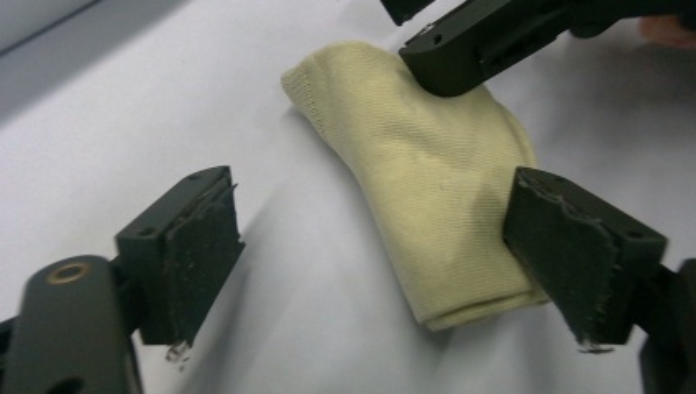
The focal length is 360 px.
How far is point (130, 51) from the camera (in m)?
0.143
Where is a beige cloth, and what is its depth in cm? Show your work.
Pixel: (430, 150)
Opposite edges: (366, 44), (517, 306)
Apparent span = √((517 - 366)² + (306 - 44)²) = 302 px
Actual span ≈ 7.8 cm
Distance from the camera = focal length × actual span / apparent span = 360 × 7.8 / 302 = 9.3 cm
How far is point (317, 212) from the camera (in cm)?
11.8
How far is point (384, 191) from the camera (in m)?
0.090
